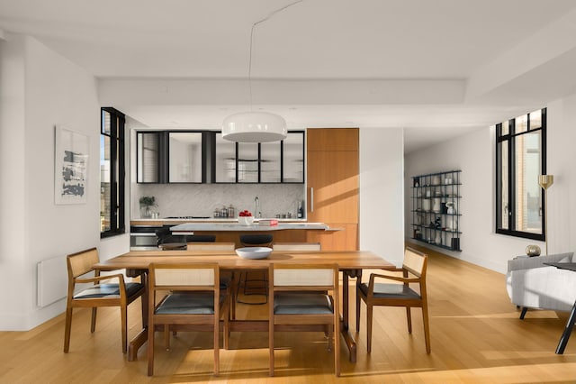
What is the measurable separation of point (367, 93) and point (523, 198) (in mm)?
3270

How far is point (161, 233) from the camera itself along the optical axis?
7465 millimetres

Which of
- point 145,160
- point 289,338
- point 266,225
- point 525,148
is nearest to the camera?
point 289,338

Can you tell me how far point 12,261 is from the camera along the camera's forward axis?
407 centimetres

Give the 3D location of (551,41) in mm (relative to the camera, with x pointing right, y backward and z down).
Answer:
(2357, -3877, -1350)

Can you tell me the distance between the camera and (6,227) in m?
4.05

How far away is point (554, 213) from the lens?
556 centimetres

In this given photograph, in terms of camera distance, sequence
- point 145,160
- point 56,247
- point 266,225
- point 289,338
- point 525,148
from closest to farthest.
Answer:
point 289,338 < point 56,247 < point 266,225 < point 525,148 < point 145,160

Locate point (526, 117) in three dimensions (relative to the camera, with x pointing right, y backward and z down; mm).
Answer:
(3700, -6730, -1154)

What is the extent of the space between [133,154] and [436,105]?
543cm

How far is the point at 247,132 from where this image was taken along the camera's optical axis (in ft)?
11.8

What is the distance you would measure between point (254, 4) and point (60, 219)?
9.94ft

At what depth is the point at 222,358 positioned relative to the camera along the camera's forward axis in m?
3.32

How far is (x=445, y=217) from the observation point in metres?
9.52

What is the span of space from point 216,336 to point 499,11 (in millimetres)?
3379

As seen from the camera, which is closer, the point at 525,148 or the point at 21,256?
the point at 21,256

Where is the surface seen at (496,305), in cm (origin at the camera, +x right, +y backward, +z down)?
(239, -497, 130)

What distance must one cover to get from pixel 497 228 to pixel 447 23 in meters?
4.75

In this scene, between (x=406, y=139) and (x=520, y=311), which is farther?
(x=406, y=139)

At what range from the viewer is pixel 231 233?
5.54 m

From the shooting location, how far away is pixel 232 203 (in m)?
8.55

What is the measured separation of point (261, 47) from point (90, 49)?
1.76m
